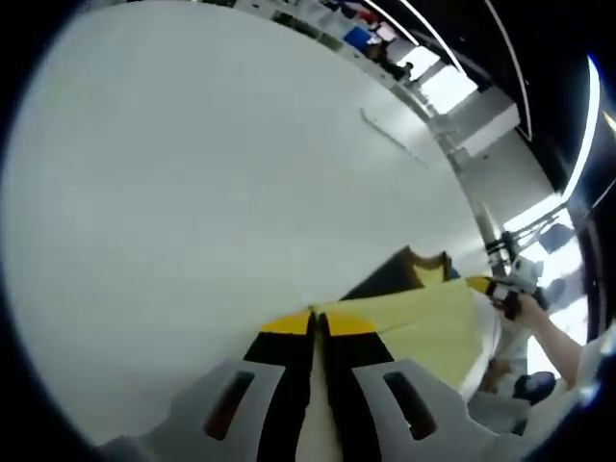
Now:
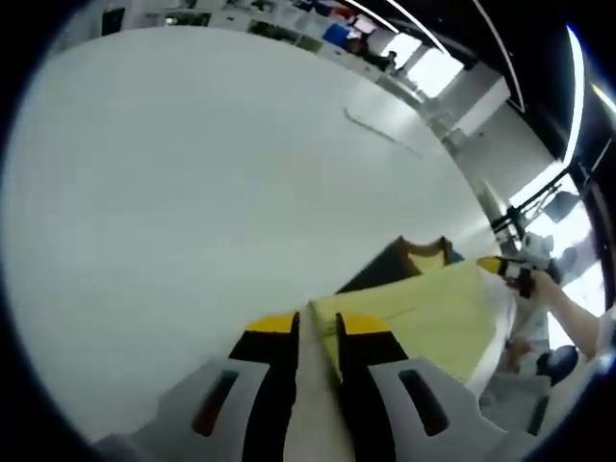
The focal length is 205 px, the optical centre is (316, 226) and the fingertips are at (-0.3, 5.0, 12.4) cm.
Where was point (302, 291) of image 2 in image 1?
[304, 294]
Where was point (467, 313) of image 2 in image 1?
[458, 329]
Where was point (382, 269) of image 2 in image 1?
[388, 278]
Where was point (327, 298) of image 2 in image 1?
[332, 304]
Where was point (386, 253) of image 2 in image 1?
[392, 262]
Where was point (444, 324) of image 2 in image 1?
[438, 340]
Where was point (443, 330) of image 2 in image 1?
[437, 346]
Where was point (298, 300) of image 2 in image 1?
[298, 303]
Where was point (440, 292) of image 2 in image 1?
[437, 306]
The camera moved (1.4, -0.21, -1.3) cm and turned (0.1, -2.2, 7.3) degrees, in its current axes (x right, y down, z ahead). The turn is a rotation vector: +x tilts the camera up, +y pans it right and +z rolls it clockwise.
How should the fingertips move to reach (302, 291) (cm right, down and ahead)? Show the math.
Match in image 1: (304, 294)
Lens distortion: small
Corrected for the turn = (304, 294) rotated by (-0.1, 2.2, -7.3) degrees = (321, 295)
Parallax in x = 321 - 302 = 19 px
Pixels from centre = 321 - 316 = 5 px
Depth = (focal length · move right - pixels from centre · move ahead) / parallax = (205 · 1.4 - 5 · (-1.3)) / 19 = (287 - (-6.5)) / 19 = 293.5 / 19 = 15.4 cm
Right of the camera ≈ -1.1 cm
Down from the camera ≈ 5.1 cm
From the fingertips = (right, down, depth) - fingertips = (-1.1, 5.1, 15.4) - (-0.3, 5.0, 12.4) = (-0.8, 0.1, 3.0) cm
Between the fingers? no
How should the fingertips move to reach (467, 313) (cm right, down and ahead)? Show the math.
Match in image 1: (458, 329)
Lens distortion: too large to triangulate
Estimated depth ≈ 22.7 cm
Right of the camera ≈ 23.0 cm
Down from the camera ≈ 13.3 cm
From the fingertips = (right, down, depth) - fingertips = (23.0, 13.3, 22.7) - (-0.3, 5.0, 12.4) = (23.3, 8.3, 10.3) cm
Between the fingers? no
